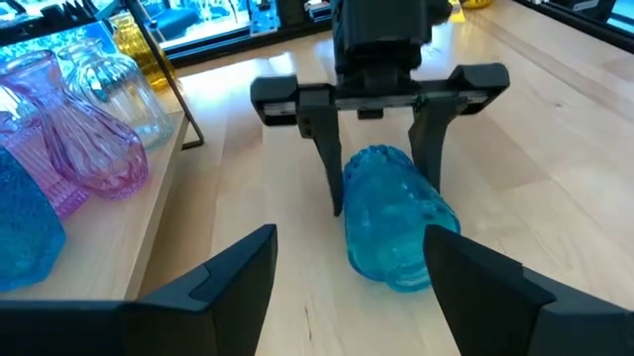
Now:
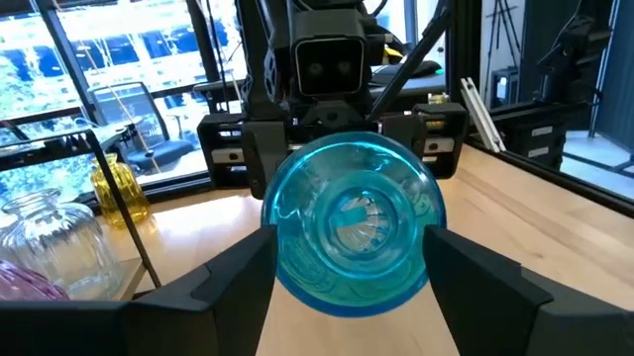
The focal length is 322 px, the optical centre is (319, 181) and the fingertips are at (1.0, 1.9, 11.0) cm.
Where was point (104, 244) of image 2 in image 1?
[153, 97]
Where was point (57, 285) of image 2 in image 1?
[126, 124]
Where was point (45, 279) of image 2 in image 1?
[115, 117]
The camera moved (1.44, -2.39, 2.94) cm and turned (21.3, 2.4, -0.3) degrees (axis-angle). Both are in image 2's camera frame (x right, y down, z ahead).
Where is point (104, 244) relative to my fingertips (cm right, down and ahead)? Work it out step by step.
Match in image 1: (153, 97)
Lens distortion: small
Without the rotation = (153, 97) rotated by (-21.3, -2.4, 0.3) degrees = (140, 217)
Disparity in x = 140 − 104 = 36 px
Pixels from centre = 140 − 319 = -179 px
Depth = (focal length × move right − pixels from centre × move ahead) / disparity = (322 × 1.44 − (-179) × 2.94) / 36 = (463.68 − (-526.26)) / 36 = 989.94 / 36 = 27.5 cm
Right of the camera ≈ -18.6 cm
Down from the camera ≈ 5.5 cm
From the fingertips = (right, down, depth) − fingertips = (-18.6, 5.5, 27.5) − (1.0, 1.9, 11.0) = (-19.6, 3.6, 16.5) cm
Would closing now pinch that exact spot? no
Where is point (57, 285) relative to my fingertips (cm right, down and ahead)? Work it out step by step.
Match in image 1: (126, 124)
Lens distortion: small
Without the rotation = (126, 124) rotated by (-21.3, -2.4, 0.3) degrees = (106, 244)
Disparity in x = 106 − 57 = 49 px
Pixels from centre = 106 − 319 = -213 px
Depth = (focal length × move right − pixels from centre × move ahead) / disparity = (322 × 1.44 − (-213) × 2.94) / 49 = (463.68 − (-626.22)) / 49 = 1089.9 / 49 = 22.2 cm
Right of the camera ≈ -18.3 cm
Down from the camera ≈ 7.3 cm
From the fingertips = (right, down, depth) − fingertips = (-18.3, 7.3, 22.2) − (1.0, 1.9, 11.0) = (-19.3, 5.4, 11.2) cm
Would closing now pinch that exact spot? no
